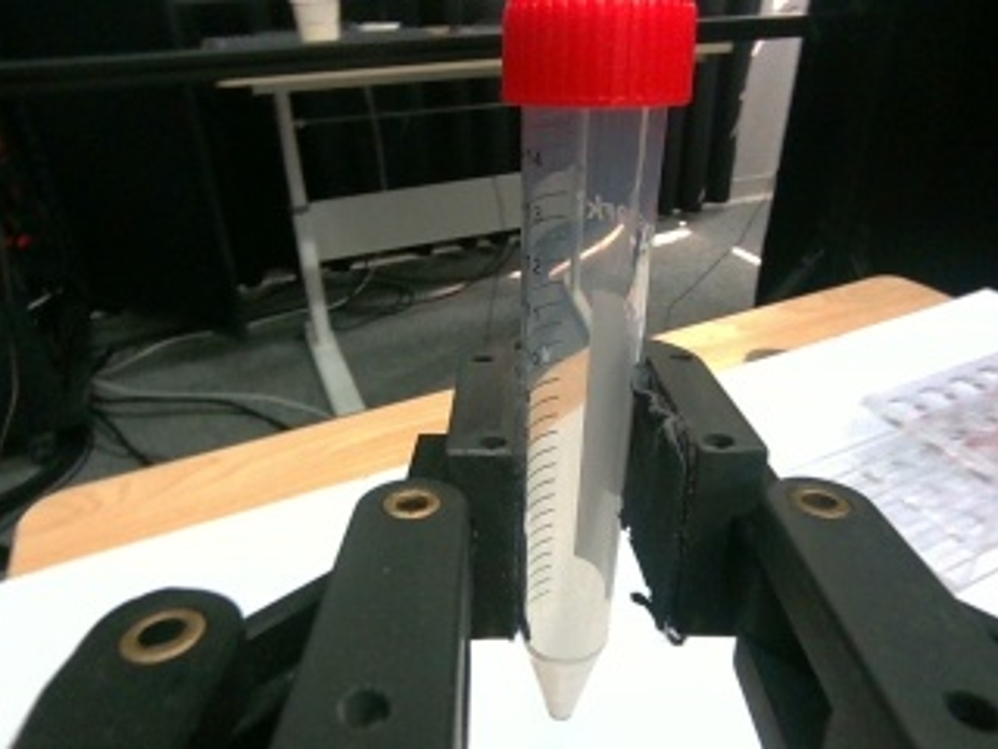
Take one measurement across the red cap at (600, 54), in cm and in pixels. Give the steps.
True size ≈ 2.0 cm
Edge pixels: (503, 54), (693, 54)
Size in the image = 693 - 503 = 190 px
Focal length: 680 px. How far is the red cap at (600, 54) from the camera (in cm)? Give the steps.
Depth = focal length * true size / size in the image = 680 * 2.0 / 190 = 7.2 cm
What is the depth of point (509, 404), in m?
0.085
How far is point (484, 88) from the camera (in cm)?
200.1
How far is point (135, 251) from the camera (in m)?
1.647
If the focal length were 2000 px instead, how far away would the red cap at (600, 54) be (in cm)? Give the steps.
Depth = focal length * true size / size in the image = 2000 * 2.0 / 190 = 21.1 cm
